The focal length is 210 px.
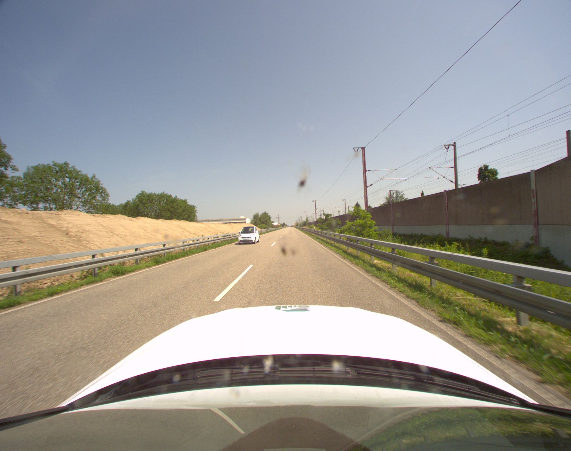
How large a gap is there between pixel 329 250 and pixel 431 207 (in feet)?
28.3

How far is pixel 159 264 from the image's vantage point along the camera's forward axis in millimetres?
9145

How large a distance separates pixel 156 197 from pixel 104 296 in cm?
4092

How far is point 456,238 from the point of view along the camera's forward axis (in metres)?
13.1

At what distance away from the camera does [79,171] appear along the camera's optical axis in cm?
2421

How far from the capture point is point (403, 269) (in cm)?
710

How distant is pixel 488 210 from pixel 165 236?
68.2 feet

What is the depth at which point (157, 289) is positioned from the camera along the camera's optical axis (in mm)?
5339

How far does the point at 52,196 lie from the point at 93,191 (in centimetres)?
468

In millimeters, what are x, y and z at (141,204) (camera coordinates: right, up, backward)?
(-25103, 3368, -36335)

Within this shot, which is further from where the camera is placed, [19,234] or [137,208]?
[137,208]

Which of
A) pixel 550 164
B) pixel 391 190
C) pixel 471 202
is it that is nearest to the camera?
pixel 550 164

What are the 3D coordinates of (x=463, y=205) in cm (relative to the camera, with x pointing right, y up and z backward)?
(1021, 109, -1254)

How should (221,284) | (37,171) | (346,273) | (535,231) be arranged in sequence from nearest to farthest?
(221,284), (346,273), (535,231), (37,171)

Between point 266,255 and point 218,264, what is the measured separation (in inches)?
109

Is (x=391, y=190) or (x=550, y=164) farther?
(x=391, y=190)

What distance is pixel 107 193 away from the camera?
2901cm

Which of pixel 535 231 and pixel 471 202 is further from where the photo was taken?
pixel 471 202

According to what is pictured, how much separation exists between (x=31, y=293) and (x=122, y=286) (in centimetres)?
200

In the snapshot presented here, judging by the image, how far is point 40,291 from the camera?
499 cm

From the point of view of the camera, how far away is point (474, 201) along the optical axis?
465 inches

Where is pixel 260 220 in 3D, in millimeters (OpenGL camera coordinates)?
(-10471, 1493, -76695)

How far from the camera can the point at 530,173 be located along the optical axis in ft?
29.4
